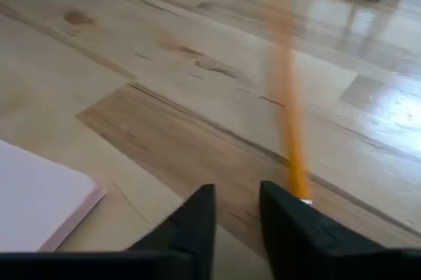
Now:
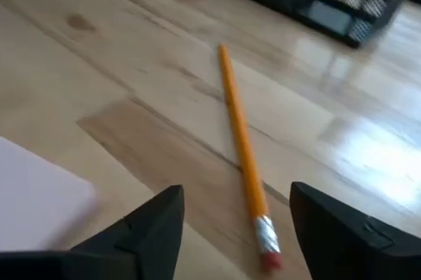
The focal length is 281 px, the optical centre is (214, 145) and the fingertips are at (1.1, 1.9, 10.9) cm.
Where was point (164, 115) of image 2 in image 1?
[166, 98]
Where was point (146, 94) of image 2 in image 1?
[147, 78]
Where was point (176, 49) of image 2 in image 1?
[176, 29]
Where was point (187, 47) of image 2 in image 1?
[188, 25]
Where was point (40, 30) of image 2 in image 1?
[37, 30]
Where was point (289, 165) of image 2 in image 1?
[307, 134]
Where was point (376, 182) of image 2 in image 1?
[413, 141]
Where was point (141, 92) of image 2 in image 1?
[141, 77]
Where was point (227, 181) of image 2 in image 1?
[240, 160]
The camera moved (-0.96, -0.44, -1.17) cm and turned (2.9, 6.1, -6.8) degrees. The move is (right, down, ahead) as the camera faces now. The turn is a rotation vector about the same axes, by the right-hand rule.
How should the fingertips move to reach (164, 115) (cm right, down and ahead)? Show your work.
Match in image 1: (166, 98)
Lens distortion: small
Without the rotation = (166, 98) rotated by (-2.9, -6.1, 6.8) degrees = (140, 104)
Shift in x = 140 - 164 = -24 px
Pixels from centre = 140 - 214 = -74 px
Depth = (focal length * move right - pixels from centre * move ahead) / shift = (281 * (-0.96) - (-74) * (-1.17)) / (-24) = (-269.76 - 86.58) / (-24) = -356.34 / (-24) = 14.8 cm
Right of the camera = (x - centre x) * depth / focal length = (164 - 214) * 14.8 / 281 = -2.6 cm
Down from the camera = (y - centre y) * depth / focal length = (115 - 145) * 14.8 / 281 = -1.6 cm
From the fingertips = (right, down, depth) - fingertips = (-2.6, -1.6, 14.8) - (1.1, 1.9, 10.9) = (-3.7, -3.5, 3.9) cm
Would the fingertips close on that exact spot? no
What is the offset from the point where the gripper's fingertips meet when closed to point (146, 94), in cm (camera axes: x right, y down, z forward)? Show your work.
Match in image 1: (147, 78)
Lens distortion: small
Without the rotation = (147, 78) rotated by (-2.9, -6.1, 6.8) degrees = (123, 82)
Shift in x = 123 - 146 = -23 px
Pixels from centre = 123 - 214 = -91 px
Depth = (focal length * move right - pixels from centre * move ahead) / shift = (281 * (-0.96) - (-91) * (-1.17)) / (-23) = (-269.76 - 106.47) / (-23) = -376.23 / (-23) = 16.4 cm
Right of the camera = (x - centre x) * depth / focal length = (146 - 214) * 16.4 / 281 = -4.0 cm
Down from the camera = (y - centre y) * depth / focal length = (94 - 145) * 16.4 / 281 = -3.0 cm
From the fingertips = (right, down, depth) - fingertips = (-4.0, -3.0, 16.4) - (1.1, 1.9, 10.9) = (-5.1, -4.9, 5.5) cm
Would the fingertips close on that exact spot? no
